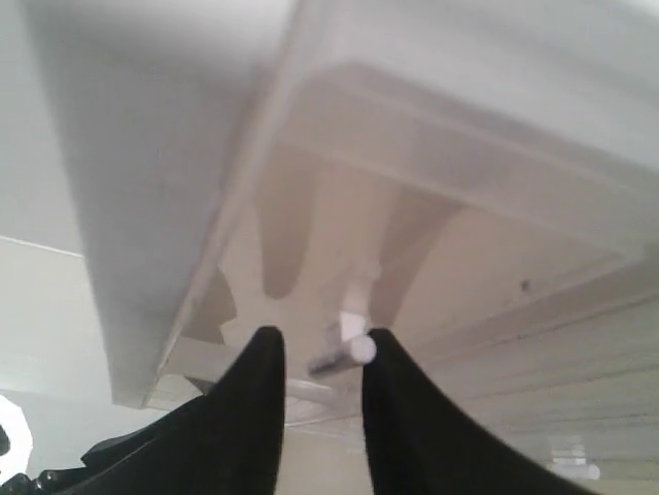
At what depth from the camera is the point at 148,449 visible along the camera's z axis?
0.07 meters

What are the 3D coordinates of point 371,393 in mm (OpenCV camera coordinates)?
(9, 35, 106)

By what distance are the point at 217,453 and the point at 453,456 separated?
3.2 cm

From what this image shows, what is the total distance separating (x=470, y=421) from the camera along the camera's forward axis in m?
0.08

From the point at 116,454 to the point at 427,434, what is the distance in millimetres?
282

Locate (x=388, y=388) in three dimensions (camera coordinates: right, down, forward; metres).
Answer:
(0.011, 0.029, 0.091)

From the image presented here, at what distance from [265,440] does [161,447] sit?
0.03 meters

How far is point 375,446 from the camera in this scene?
4.05 inches

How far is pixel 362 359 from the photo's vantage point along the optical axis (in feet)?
0.36

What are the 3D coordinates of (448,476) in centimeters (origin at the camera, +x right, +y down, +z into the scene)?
(1.5, 3.1, 6.3)

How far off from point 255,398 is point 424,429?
0.091 ft

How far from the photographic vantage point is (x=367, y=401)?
11.1cm

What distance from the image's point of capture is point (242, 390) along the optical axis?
8.7 cm

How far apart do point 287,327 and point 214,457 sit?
0.08 metres

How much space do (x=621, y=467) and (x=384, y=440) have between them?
189 mm

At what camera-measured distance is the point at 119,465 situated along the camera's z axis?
0.217 ft

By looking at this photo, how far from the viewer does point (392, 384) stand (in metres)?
0.09

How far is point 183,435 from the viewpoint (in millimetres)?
73
